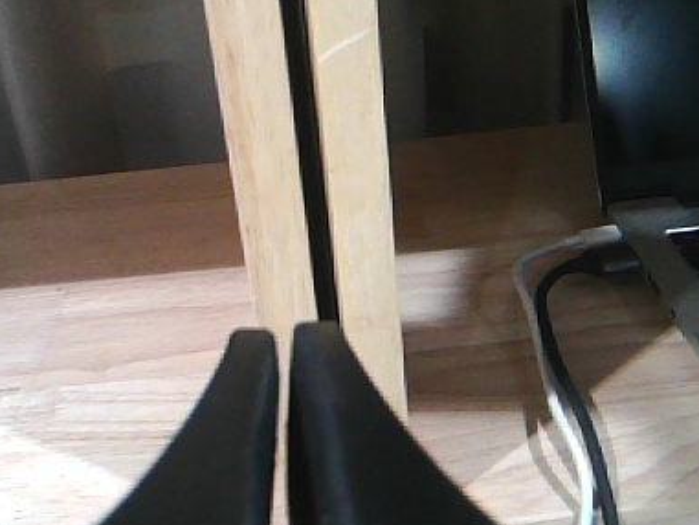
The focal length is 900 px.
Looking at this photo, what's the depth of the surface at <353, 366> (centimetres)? 10.6 centimetres.
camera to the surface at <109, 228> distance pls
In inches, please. 20.0 inches.
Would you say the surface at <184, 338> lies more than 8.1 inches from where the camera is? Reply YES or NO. YES.
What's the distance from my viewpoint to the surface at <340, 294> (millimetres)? 266 millimetres.
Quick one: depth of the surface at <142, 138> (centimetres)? 66.4 centimetres.
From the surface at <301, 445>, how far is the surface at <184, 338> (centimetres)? 32.1 centimetres.
